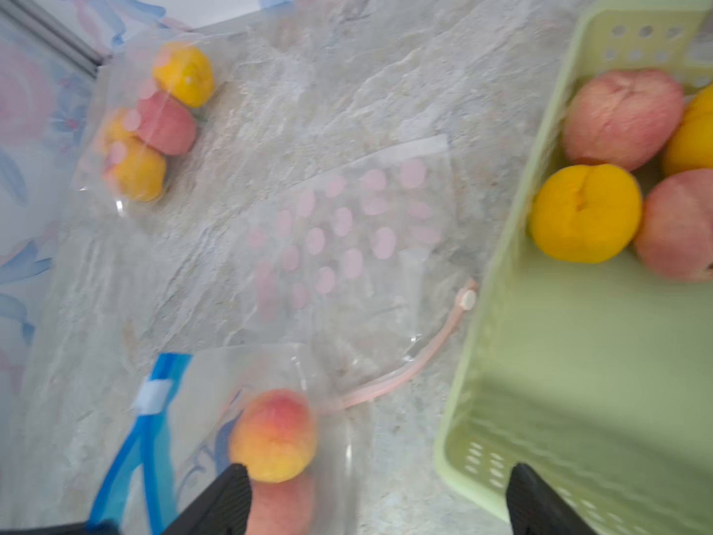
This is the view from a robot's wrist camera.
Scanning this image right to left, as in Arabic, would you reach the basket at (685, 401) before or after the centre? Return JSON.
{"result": "before"}
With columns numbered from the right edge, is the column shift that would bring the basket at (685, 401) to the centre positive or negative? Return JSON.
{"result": "positive"}
